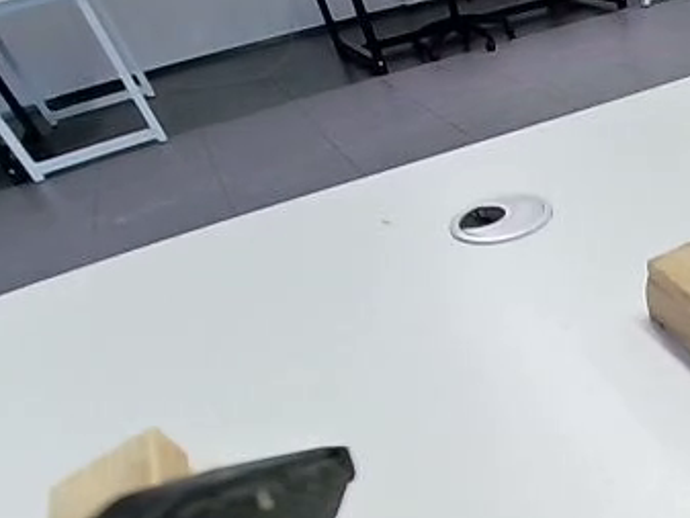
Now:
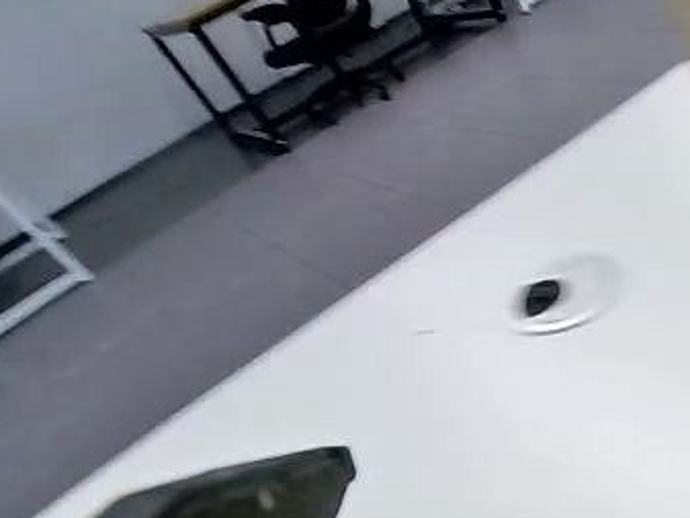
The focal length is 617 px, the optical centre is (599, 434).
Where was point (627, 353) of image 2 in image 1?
[525, 272]
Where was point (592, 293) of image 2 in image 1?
[525, 222]
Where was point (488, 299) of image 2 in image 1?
[444, 209]
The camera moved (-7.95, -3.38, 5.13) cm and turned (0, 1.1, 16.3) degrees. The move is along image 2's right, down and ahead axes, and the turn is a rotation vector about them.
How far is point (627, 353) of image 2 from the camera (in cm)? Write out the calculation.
Match in image 1: (525, 272)
Lens distortion: small
With the camera's turn undone = (525, 272) rotated by (0, -1.1, -16.3) degrees = (470, 301)
Parallax in x = 470 - 627 = -157 px
Pixels from centre = 470 - 599 = -129 px
Depth = (focal length * move right - pixels from centre * move ahead) / parallax = (617 * (-7.95) - (-129) * 5.13) / (-157) = (-4905.15 - (-661.77)) / (-157) = -4243.38 / (-157) = 27.0 cm
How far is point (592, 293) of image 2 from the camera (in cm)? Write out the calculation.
Match in image 1: (525, 222)
Lens distortion: small
With the camera's turn undone = (525, 222) rotated by (0, -1.1, -16.3) degrees = (456, 252)
Parallax in x = 456 - 592 = -136 px
Pixels from centre = 456 - 599 = -143 px
Depth = (focal length * move right - pixels from centre * move ahead) / parallax = (617 * (-7.95) - (-143) * 5.13) / (-136) = (-4905.15 - (-733.59)) / (-136) = -4171.56 / (-136) = 30.7 cm
